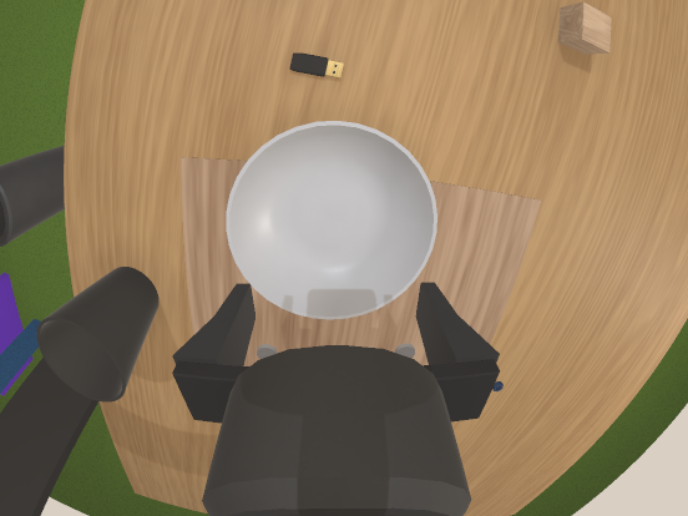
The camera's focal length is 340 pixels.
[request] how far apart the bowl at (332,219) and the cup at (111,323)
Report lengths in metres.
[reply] 0.200
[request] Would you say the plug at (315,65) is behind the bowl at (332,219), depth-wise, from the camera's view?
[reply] No.
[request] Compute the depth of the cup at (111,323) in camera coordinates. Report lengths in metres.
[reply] 0.222
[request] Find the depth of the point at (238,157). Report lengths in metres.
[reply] 0.260
